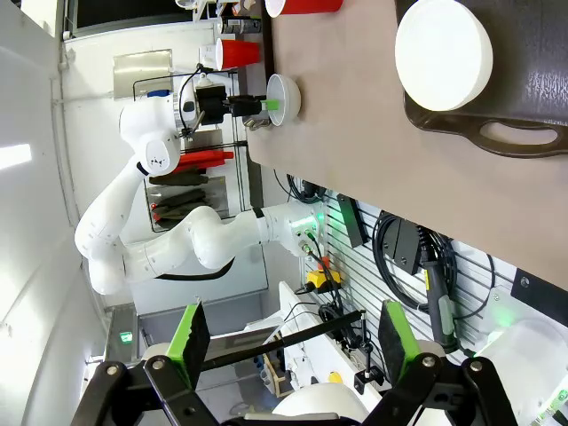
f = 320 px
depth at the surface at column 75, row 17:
302.9 centimeters
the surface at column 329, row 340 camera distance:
96.6 centimeters
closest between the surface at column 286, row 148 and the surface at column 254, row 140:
the surface at column 286, row 148
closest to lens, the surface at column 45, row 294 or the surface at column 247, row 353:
the surface at column 247, row 353
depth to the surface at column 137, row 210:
418.1 centimeters
